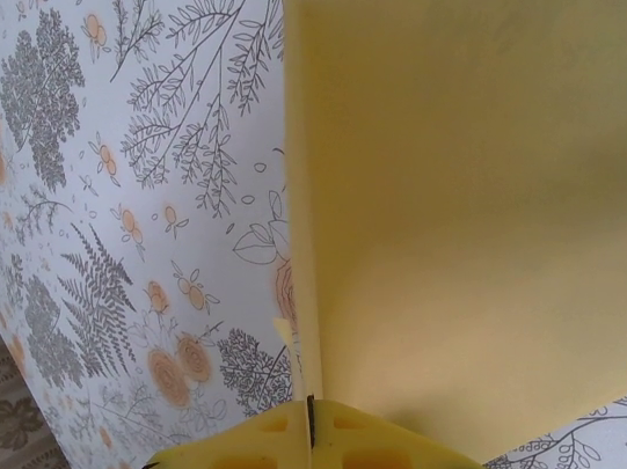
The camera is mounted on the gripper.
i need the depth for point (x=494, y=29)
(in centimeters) 10.6 centimeters
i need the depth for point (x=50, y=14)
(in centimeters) 23.2 centimeters
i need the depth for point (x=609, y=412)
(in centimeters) 11.4 centimeters
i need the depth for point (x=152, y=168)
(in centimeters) 21.3 centimeters
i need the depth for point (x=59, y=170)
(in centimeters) 28.1 centimeters
